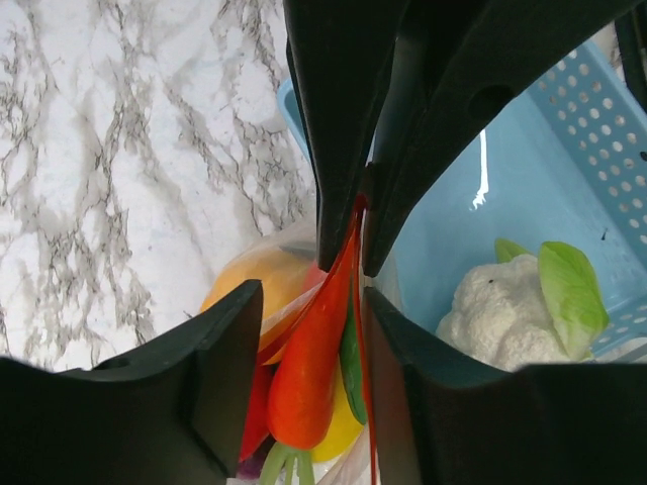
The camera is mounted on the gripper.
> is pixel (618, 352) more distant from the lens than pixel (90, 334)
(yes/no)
no
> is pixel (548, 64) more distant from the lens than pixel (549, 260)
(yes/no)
no
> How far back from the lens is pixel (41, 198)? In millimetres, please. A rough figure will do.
406 millimeters
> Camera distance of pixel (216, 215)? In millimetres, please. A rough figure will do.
379 millimeters
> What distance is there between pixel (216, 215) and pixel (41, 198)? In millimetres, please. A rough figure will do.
193 millimeters
